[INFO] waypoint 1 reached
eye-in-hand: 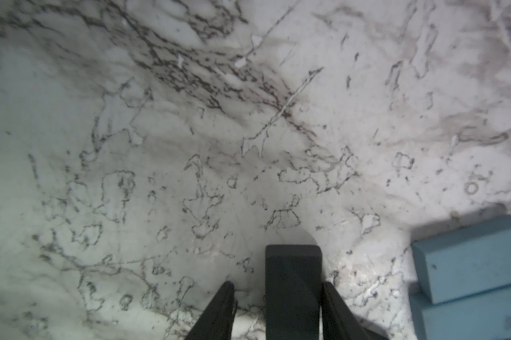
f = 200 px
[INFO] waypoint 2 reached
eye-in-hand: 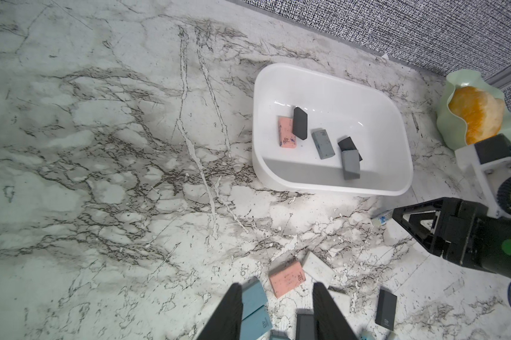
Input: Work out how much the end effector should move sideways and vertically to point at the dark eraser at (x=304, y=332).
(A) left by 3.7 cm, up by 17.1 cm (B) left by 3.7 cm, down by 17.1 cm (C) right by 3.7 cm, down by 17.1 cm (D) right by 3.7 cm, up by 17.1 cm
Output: (C) right by 3.7 cm, down by 17.1 cm
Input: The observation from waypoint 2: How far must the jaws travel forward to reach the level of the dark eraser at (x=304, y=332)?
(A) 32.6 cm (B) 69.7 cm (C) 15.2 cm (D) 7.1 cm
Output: (D) 7.1 cm
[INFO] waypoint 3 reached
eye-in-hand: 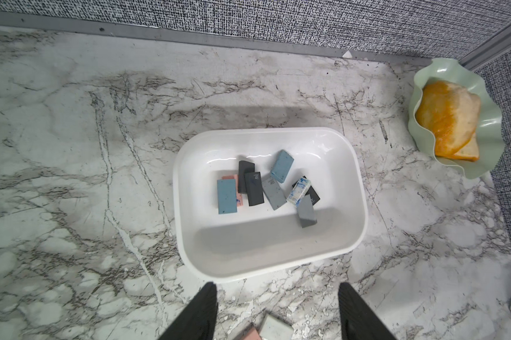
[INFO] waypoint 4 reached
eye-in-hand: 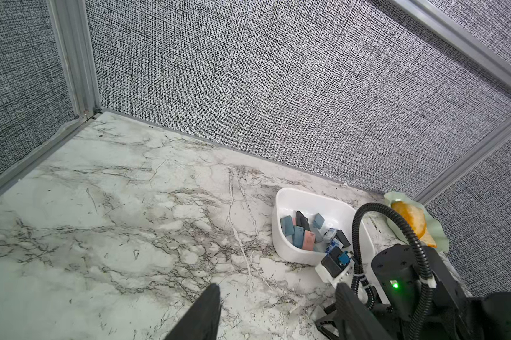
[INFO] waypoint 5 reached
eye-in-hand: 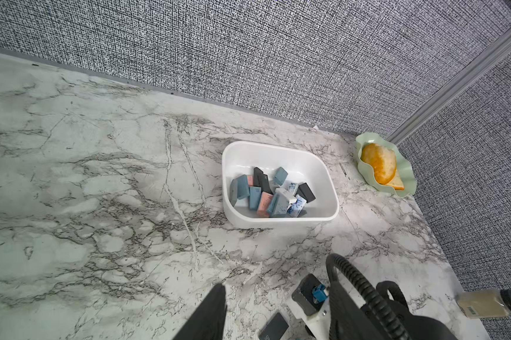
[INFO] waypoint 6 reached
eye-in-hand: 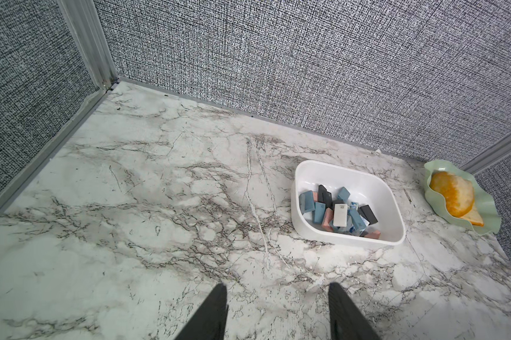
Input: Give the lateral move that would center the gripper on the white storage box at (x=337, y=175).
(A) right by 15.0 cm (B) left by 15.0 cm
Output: (A) right by 15.0 cm
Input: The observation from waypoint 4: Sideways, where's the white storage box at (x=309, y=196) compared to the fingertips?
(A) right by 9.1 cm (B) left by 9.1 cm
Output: (A) right by 9.1 cm
